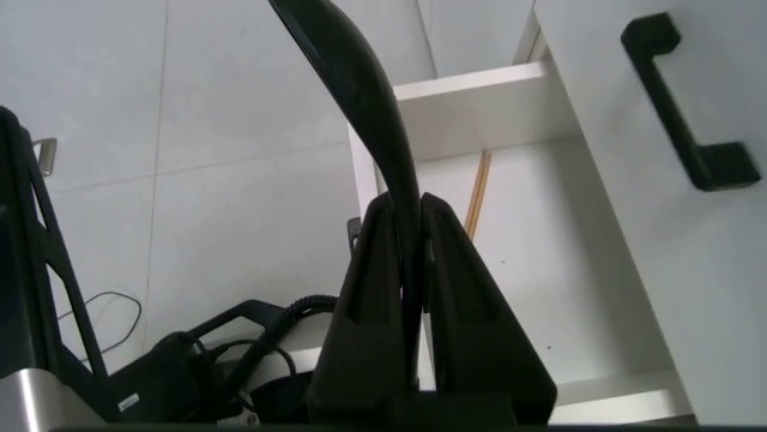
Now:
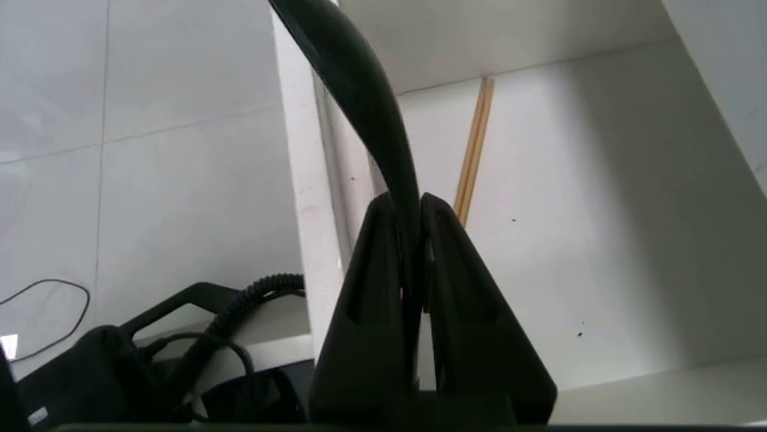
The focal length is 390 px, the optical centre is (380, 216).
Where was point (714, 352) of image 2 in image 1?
[646, 363]
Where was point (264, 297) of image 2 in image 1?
[303, 313]
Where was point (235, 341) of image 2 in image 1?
[282, 347]
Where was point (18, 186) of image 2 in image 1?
[82, 209]
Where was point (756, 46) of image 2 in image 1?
[627, 181]
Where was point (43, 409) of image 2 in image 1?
[135, 395]
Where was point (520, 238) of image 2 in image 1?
[508, 275]
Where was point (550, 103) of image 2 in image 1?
[533, 174]
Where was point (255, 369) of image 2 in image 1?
[297, 370]
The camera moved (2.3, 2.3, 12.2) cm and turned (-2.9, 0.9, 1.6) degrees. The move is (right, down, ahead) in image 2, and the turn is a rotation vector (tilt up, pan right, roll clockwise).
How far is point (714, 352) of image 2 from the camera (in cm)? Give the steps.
Match in image 1: (646, 363)
Lens distortion: small
With the camera's turn undone = (646, 363) rotated by (2.9, -0.9, -1.6) degrees = (636, 332)
Disparity in x = 636 - 714 = -78 px
Pixels from centre = 636 - 380 = 256 px
Depth = (focal length * move right - pixels from centre * move ahead) / disparity = (390 * 2.3 - 256 * 12.2) / (-78) = (897 - 3123.2) / (-78) = -2226.2 / (-78) = 28.5 cm
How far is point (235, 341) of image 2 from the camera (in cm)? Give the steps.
Match in image 1: (282, 347)
Lens distortion: small
With the camera's turn undone = (282, 347) rotated by (2.9, -0.9, -1.6) degrees = (280, 329)
Disparity in x = 280 - 235 = 45 px
Pixels from centre = 280 - 380 = -100 px
Depth = (focal length * move right - pixels from centre * move ahead) / disparity = (390 * 2.3 - (-100) * 12.2) / 45 = (897 - (-1220)) / 45 = 2117 / 45 = 47.0 cm
